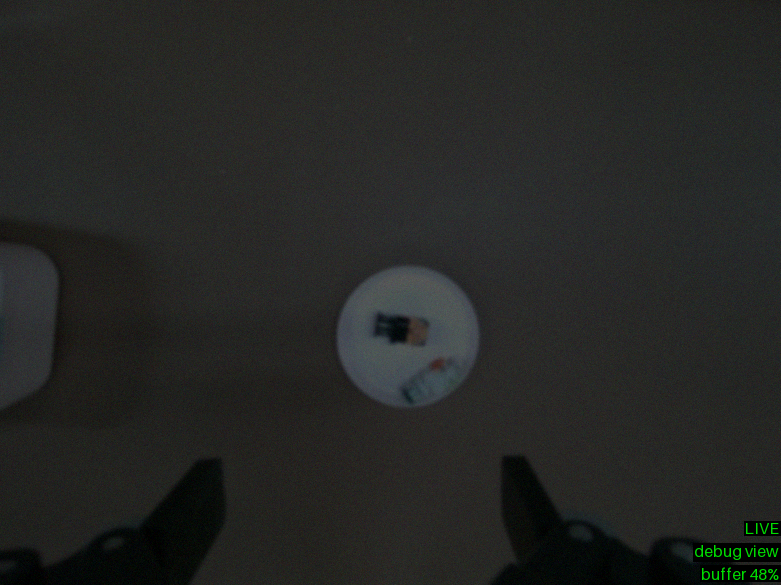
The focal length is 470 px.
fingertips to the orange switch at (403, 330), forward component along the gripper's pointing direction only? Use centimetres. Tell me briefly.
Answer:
That'd be 43.5 centimetres.
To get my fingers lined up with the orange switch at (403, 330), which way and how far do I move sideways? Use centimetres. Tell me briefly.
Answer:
Approximately 2.8 centimetres to the right.
